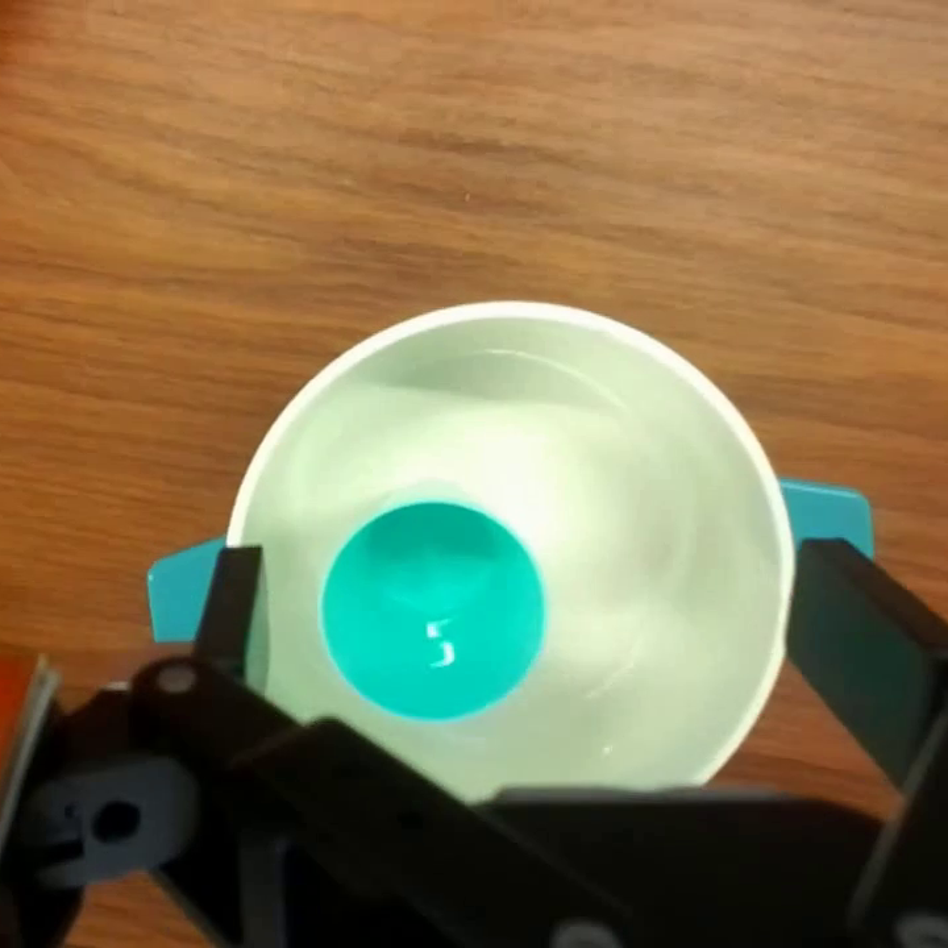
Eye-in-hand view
1. Teleop here, how wide is the cup so I can set the jaws, in inches? Answer in JSON.
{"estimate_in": 2.1}
